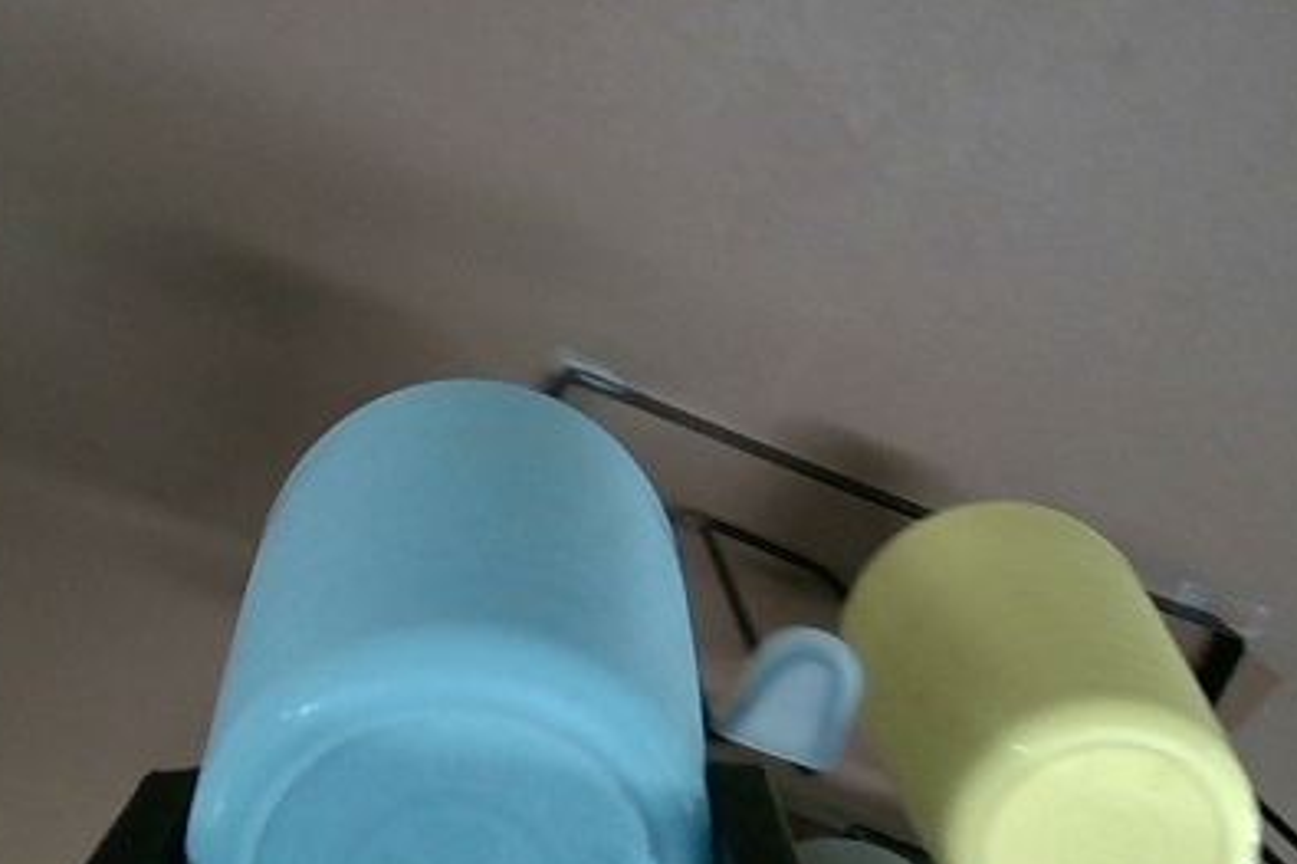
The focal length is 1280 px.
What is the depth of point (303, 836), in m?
0.14
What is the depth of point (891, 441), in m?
0.39
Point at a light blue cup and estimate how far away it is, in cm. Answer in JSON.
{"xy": [451, 836], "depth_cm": 13.6}
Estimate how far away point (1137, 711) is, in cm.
23.9
